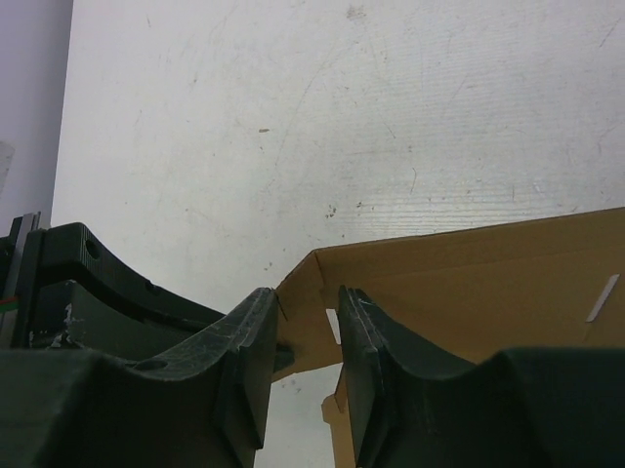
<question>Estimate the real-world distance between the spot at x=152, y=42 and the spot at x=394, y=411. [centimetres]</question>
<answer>about 53.6 centimetres</answer>
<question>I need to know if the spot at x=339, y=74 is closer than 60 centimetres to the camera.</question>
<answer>yes</answer>
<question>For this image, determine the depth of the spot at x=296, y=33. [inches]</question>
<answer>about 14.1 inches</answer>
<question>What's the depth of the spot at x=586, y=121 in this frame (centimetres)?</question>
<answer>about 23.5 centimetres</answer>
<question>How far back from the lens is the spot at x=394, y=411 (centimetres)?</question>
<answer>about 6.1 centimetres</answer>
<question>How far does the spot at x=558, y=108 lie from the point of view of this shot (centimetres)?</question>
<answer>about 24.3 centimetres</answer>
